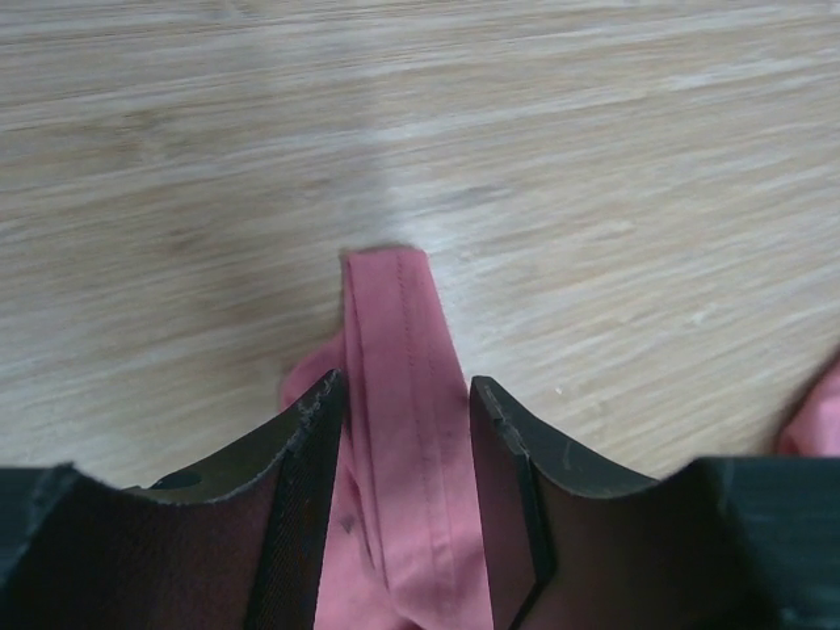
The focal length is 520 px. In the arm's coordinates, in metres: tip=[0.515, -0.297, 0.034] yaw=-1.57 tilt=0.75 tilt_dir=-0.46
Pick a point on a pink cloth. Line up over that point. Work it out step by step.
Pink cloth: pixel (403, 557)
Where the gripper would land: (401, 374)
Error right in the picture: about 0.000 m
Error up in the picture: about -0.062 m
Picture right, in the arm's axes = (cos(yaw), sin(yaw)) = (cos(-1.57), sin(-1.57)) = (0.001, -1.000)
Picture up, in the arm's axes = (-sin(yaw), cos(yaw)) = (1.000, 0.001)
Move = error right * picture right + error up * picture up = 0.000 * (0.001, -1.000) + (-0.062) * (1.000, 0.001) = (-0.062, 0.000) m
Goal = tip + move = (0.515, -0.297) + (-0.062, 0.000) = (0.453, -0.297) m
Distance to move = sqrt((-0.062)^2 + 0.000^2) = 0.062 m
Lined up already (within 0.02 m)? 0.062 >= 0.02, so no
